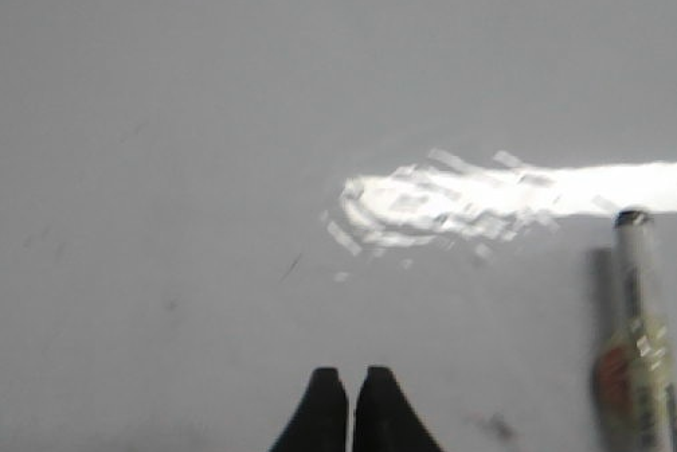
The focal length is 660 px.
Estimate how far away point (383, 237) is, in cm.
29.7
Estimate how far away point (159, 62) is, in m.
0.329
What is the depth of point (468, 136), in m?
0.324
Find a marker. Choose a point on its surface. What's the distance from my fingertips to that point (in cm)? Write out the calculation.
Where the fingertips would meet: at (351, 414), depth ~ 11.6 cm
Marker: at (646, 336), depth ~ 26.5 cm
Forward = object depth - fingertip depth = 26.5 - 11.6 = 14.9 cm
Right of the fingertips ~ 11.7 cm
Down from the fingertips ~ 1.1 cm
Straight-line distance = sqrt(forward**2 + right**2 + down**2) = sqrt(14.9**2 + 11.7**2 + 1.1**2) = 19.0 cm
